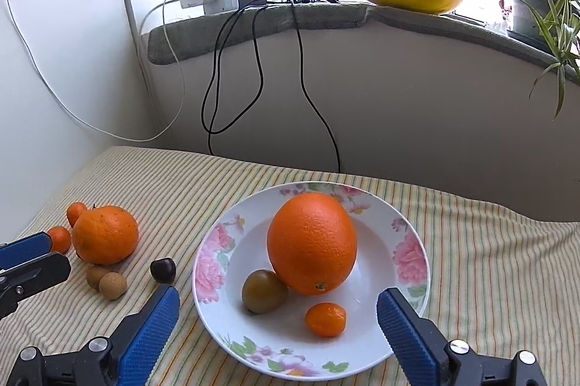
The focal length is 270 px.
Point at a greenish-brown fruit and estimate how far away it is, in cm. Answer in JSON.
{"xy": [264, 291], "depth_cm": 18.7}
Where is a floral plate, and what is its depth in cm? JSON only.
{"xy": [408, 254], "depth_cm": 19.6}
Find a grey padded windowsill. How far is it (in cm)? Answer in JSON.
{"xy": [262, 24], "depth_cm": 34.4}
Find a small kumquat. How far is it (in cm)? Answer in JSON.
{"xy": [326, 320], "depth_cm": 17.2}
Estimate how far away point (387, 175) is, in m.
0.451
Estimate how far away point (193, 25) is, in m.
0.387
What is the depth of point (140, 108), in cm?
52.6
